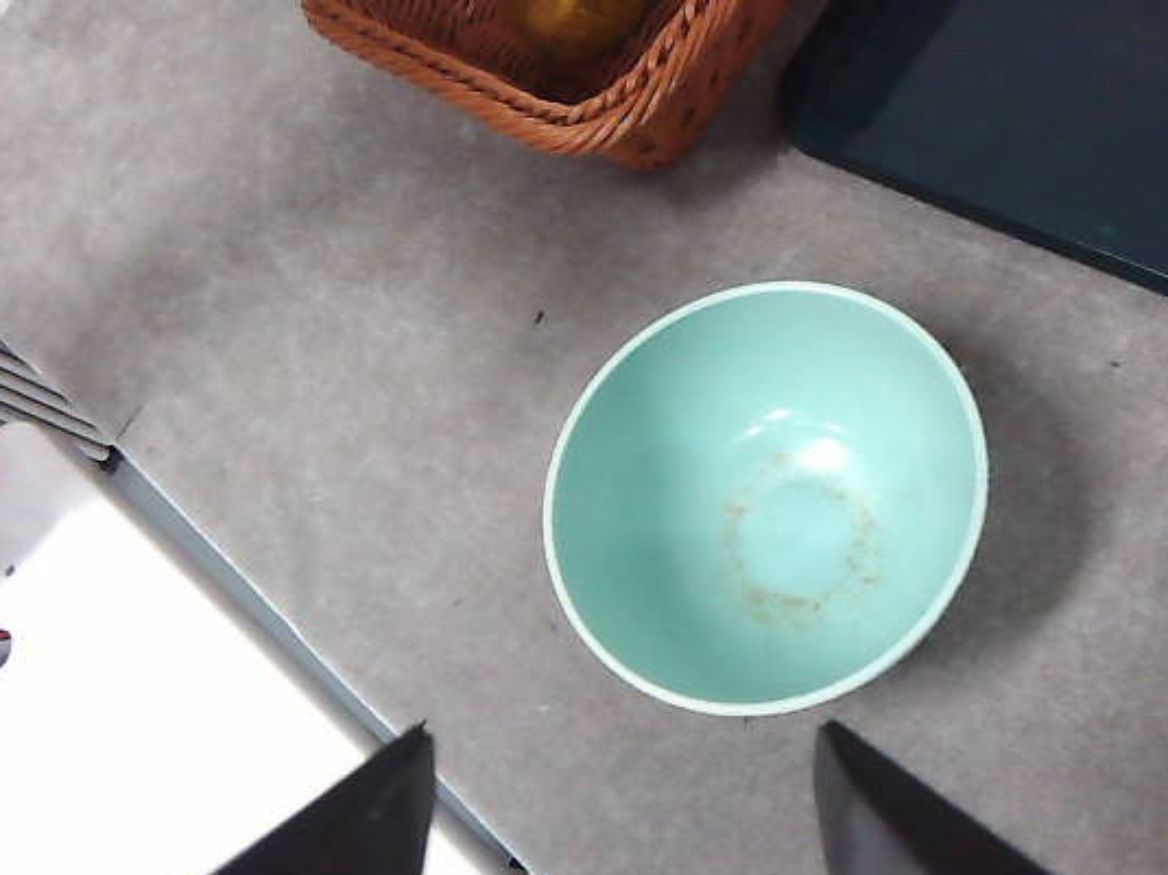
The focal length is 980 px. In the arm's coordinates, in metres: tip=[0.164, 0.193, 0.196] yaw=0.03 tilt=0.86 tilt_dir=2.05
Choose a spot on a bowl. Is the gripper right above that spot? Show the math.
Bowl: pixel (765, 489)
Where the gripper would land: (907, 847)
Offset right in the picture ~ -0.033 m
Offset up in the picture ~ 0.110 m
Picture right, in the arm's axes = (cos(yaw), sin(yaw)) = (cos(0.03), sin(0.03)) = (1.000, 0.030)
Picture up, in the arm's axes = (-sin(yaw), cos(yaw)) = (-0.030, 1.000)
Move = offset right * picture right + offset up * picture up = -0.033 * (1.000, 0.030) + 0.110 * (-0.030, 1.000) = (-0.036, 0.109) m
Goal = tip + move = (0.164, 0.193) + (-0.036, 0.109) = (0.128, 0.302) m
Distance to move = sqrt((-0.036)**2 + 0.109**2) = 0.115 m
Lined up (within 0.02 m)? 0.115 >= 0.02, so no
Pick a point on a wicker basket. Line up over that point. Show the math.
Wicker basket: pixel (638, 108)
Where the gripper would land: (907, 847)
Offset right in the picture ~ -0.047 m
Offset up in the picture ~ 0.214 m
Picture right, in the arm's axes = (cos(yaw), sin(yaw)) = (cos(0.03), sin(0.03)) = (1.000, 0.030)
Picture up, in the arm's axes = (-sin(yaw), cos(yaw)) = (-0.030, 1.000)
Move = offset right * picture right + offset up * picture up = -0.047 * (1.000, 0.030) + 0.214 * (-0.030, 1.000) = (-0.053, 0.213) m
Goal = tip + move = (0.164, 0.193) + (-0.053, 0.213) = (0.111, 0.406) m
Distance to move = sqrt((-0.053)**2 + 0.213**2) = 0.219 m
Lined up before moving (within 0.02 m)? 0.219 >= 0.02, so no
